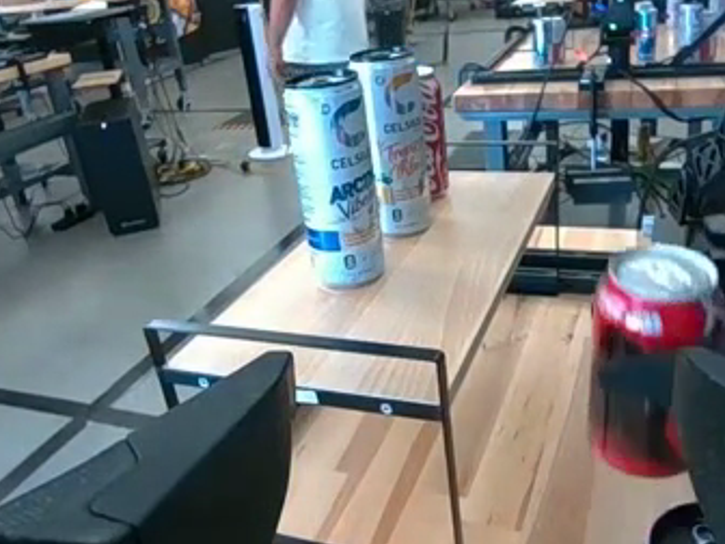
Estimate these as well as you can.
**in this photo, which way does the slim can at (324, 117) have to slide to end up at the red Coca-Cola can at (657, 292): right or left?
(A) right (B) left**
A

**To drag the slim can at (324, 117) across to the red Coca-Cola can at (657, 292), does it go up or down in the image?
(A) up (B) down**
B

